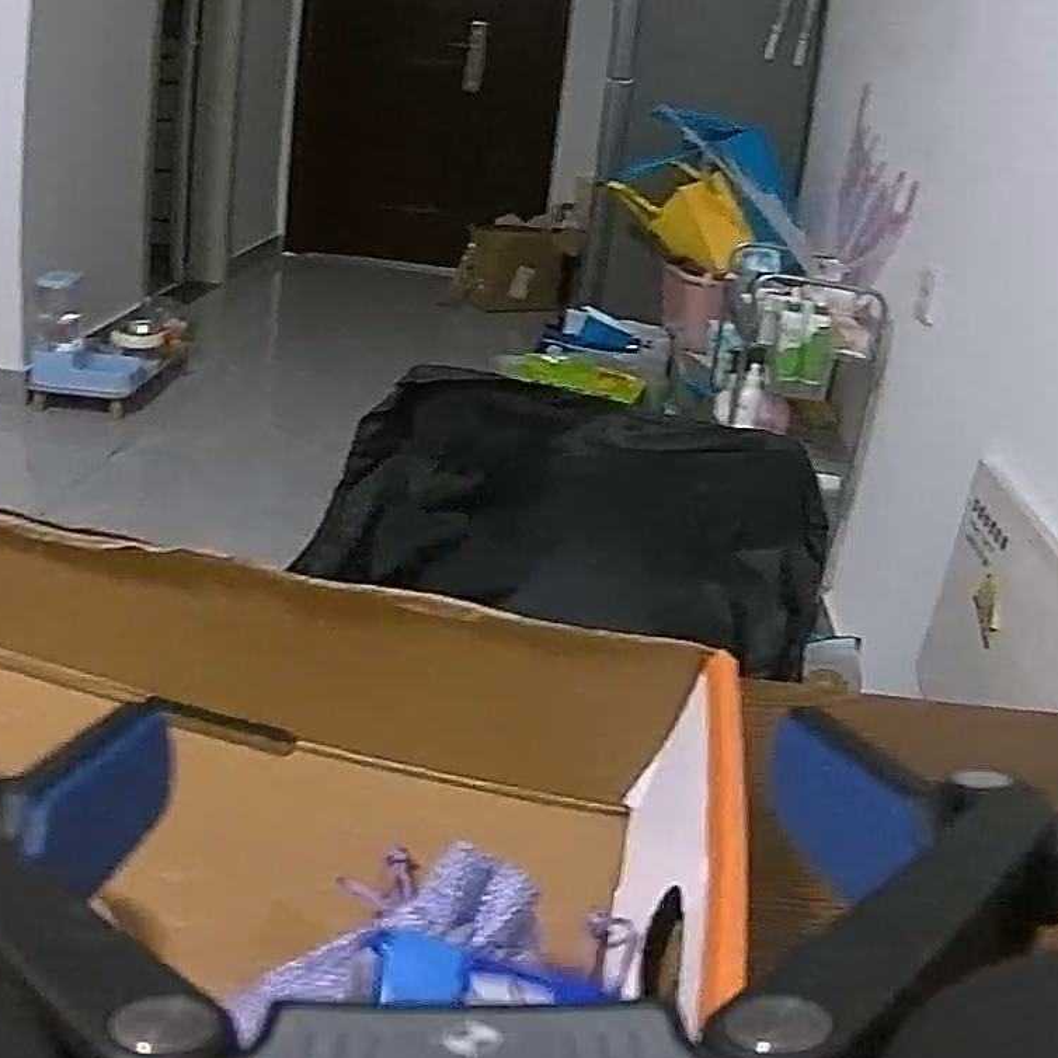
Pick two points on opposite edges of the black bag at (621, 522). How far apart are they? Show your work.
True size ≈ 50.3 cm
Endpoints: (344, 459), (824, 568)
Size in the image = √((824 − 344)² + (568 − 459)²) = 492 px
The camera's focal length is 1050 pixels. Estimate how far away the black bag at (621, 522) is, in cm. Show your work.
Distance = focal length × true size ÷ size in the image = 1050 × 50.3 ÷ 492 = 107.3 cm
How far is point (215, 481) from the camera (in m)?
2.38
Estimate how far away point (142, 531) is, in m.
2.13
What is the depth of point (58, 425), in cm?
258.9
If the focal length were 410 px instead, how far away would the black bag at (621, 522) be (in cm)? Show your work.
Distance = focal length × true size ÷ size in the image = 410 × 50.3 ÷ 492 = 41.9 cm
